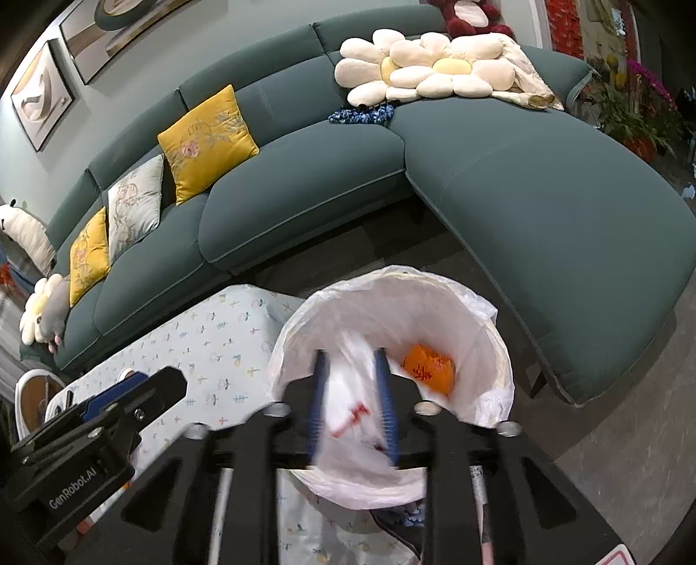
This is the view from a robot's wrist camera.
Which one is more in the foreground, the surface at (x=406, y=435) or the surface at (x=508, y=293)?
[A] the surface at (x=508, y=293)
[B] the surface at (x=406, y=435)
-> [B] the surface at (x=406, y=435)
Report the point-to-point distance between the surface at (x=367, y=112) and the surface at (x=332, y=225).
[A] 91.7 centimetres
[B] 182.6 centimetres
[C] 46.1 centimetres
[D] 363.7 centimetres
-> [C] 46.1 centimetres
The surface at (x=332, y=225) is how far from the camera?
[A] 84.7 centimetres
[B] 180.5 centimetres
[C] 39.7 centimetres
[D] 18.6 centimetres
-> [A] 84.7 centimetres
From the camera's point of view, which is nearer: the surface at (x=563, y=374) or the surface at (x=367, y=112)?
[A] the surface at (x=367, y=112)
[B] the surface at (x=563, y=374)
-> [B] the surface at (x=563, y=374)
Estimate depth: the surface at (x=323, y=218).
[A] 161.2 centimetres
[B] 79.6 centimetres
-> [B] 79.6 centimetres
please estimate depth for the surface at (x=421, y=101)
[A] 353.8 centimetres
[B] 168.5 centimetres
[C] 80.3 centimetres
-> [C] 80.3 centimetres
